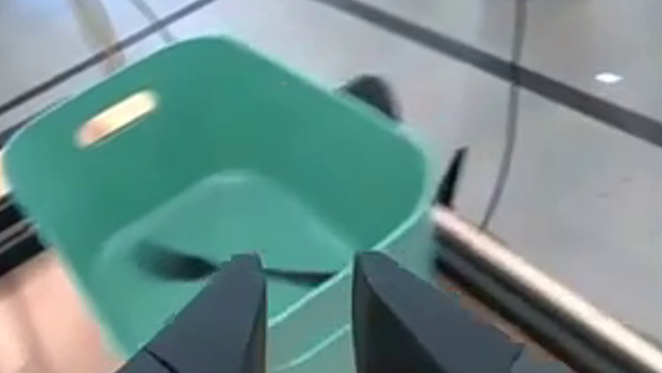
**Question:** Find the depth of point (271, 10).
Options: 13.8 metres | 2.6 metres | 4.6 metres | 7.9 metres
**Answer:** 2.6 metres

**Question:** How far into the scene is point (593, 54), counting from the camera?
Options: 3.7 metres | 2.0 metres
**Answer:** 2.0 metres

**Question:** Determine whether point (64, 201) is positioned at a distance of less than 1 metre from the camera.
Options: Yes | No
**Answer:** Yes

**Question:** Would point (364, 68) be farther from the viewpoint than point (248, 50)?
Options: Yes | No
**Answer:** Yes

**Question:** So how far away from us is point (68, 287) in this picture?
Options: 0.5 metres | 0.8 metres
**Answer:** 0.5 metres

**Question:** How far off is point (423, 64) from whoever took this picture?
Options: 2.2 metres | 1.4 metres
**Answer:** 2.2 metres

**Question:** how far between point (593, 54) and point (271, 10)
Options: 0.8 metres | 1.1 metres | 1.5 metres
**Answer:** 1.1 metres

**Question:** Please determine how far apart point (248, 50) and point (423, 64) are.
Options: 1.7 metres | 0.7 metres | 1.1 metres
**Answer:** 1.7 metres

